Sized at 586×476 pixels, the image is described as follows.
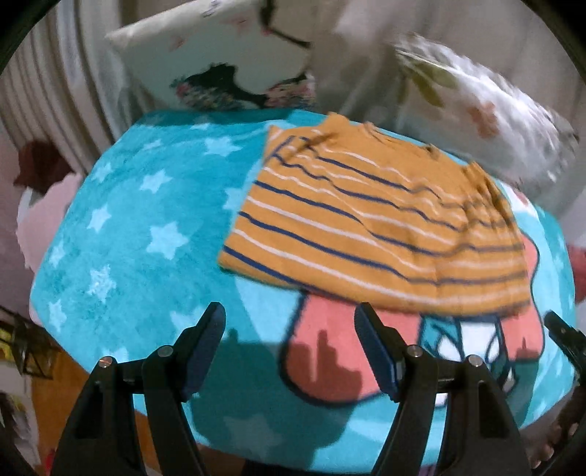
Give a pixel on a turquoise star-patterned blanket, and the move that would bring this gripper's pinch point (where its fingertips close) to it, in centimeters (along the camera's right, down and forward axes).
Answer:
(139, 227), offset (-19.8, -5.8, 11.7)

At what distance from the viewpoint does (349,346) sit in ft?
0.616

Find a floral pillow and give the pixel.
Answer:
(487, 113)

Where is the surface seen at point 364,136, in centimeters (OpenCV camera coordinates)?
(11.7, -17.0, 31.0)

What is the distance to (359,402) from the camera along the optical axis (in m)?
0.161

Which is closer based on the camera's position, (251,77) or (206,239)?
(206,239)

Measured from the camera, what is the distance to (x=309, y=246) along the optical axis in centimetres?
21.0

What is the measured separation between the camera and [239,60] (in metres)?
0.242

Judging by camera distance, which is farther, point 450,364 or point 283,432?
point 283,432

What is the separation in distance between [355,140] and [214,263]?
0.248 meters

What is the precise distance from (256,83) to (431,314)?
404mm

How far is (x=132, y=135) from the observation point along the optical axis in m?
0.349

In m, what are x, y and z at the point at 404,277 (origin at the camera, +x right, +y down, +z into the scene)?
(0.111, 0.031, 0.197)

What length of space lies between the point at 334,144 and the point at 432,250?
0.598 feet

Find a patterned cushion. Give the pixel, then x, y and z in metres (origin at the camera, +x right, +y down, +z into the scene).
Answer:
(227, 62), at (-0.092, -0.271, 0.242)

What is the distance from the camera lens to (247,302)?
0.208 m

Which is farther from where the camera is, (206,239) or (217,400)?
(206,239)

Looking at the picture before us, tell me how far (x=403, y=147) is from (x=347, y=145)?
11.9 centimetres

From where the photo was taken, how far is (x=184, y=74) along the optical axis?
0.259 metres

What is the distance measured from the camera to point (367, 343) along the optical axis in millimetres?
94
